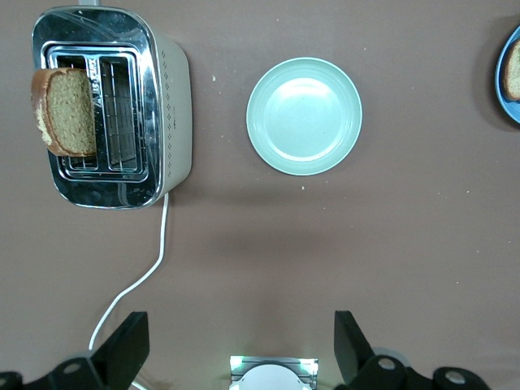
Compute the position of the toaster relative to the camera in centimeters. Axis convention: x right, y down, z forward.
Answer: -15.1, -15.2, 38.1
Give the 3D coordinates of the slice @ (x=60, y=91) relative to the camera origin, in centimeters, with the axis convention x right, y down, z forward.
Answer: -23.5, -12.4, 36.3
